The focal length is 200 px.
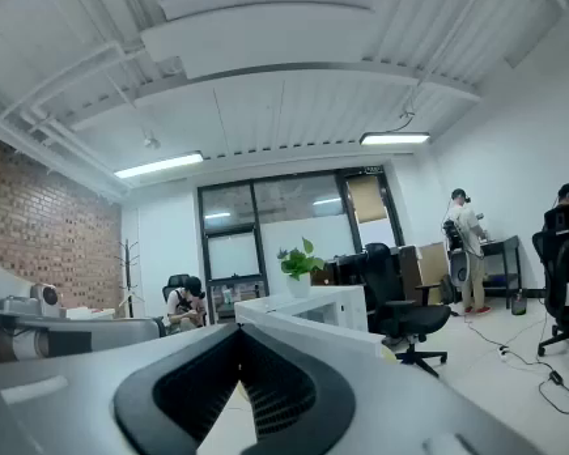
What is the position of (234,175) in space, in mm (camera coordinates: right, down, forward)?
(-823, -886, 3211)

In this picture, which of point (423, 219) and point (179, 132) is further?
point (423, 219)

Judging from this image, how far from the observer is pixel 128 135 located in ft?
6.04

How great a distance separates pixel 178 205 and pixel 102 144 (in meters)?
1.46

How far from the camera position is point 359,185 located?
3.65 meters

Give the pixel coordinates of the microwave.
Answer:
(313, 307)

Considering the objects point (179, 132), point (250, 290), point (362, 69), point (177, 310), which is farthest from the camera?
point (250, 290)

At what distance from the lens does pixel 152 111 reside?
1.70m

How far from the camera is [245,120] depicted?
2324mm

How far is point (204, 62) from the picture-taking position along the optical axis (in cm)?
112.9

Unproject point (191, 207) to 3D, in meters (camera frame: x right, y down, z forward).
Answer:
(-1.468, -0.336, 2.901)

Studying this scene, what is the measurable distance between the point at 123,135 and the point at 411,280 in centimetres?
375.3

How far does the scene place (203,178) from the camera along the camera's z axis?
10.104 feet

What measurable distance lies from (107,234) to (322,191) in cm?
369.1

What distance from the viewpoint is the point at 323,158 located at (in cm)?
329.7

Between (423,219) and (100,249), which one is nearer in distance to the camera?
(100,249)

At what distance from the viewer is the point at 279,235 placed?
3.29 metres

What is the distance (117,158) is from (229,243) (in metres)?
2.22
